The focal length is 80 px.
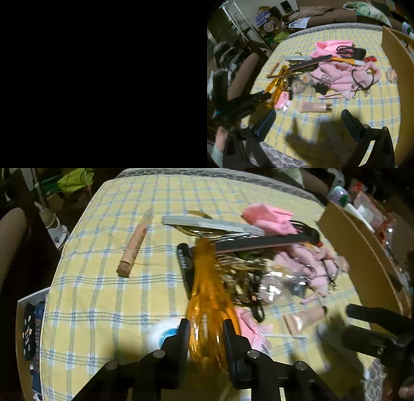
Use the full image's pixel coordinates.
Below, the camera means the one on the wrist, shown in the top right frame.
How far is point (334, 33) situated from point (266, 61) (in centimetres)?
82.2

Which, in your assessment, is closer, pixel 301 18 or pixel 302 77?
pixel 302 77

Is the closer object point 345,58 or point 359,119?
point 359,119

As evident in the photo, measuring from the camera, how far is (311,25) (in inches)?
29.82

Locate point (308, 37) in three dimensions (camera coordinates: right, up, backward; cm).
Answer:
(-0.2, 24.8, -35.7)

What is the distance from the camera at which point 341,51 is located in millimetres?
193

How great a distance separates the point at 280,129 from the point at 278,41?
4.408ft

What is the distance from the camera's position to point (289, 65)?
270 millimetres

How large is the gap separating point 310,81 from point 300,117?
8.3 cm

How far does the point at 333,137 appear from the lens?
119 mm

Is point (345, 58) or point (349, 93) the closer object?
point (349, 93)

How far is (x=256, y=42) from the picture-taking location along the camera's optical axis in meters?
1.136

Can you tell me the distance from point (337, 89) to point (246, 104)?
18.8 centimetres

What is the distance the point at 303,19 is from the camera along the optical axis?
74.7 centimetres

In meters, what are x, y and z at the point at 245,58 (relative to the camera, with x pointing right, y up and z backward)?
(-0.736, 0.313, -0.675)

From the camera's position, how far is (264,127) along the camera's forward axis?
0.070m

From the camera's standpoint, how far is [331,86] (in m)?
0.166
